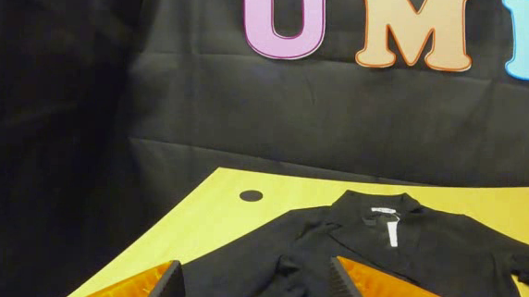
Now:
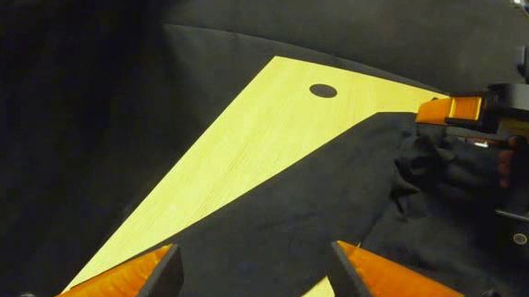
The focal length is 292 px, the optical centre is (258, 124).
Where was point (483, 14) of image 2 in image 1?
[401, 98]
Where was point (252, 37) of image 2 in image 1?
[205, 149]
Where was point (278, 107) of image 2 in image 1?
[210, 212]
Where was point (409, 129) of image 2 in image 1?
[316, 221]
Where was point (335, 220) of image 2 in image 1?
[231, 295]
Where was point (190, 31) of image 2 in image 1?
[153, 145]
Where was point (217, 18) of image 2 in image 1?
[173, 132]
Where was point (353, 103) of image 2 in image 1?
[274, 203]
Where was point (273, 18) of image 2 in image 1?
[220, 129]
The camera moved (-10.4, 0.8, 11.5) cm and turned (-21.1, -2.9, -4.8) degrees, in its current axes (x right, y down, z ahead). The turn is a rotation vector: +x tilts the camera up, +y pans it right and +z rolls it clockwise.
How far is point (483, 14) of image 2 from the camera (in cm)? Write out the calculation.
In image 1: (401, 98)
Lens distortion: too large to triangulate
Estimated depth ≈ 51.9 cm
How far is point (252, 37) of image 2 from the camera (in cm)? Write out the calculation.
In image 1: (205, 149)
Lens distortion: too large to triangulate
Estimated depth ≈ 80.1 cm
